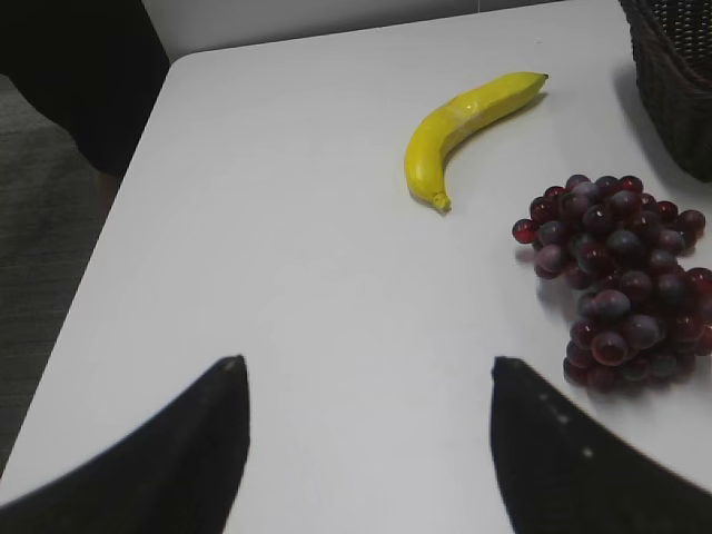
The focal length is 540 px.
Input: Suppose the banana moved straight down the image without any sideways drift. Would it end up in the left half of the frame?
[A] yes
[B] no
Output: B
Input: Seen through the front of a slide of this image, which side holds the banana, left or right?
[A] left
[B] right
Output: B
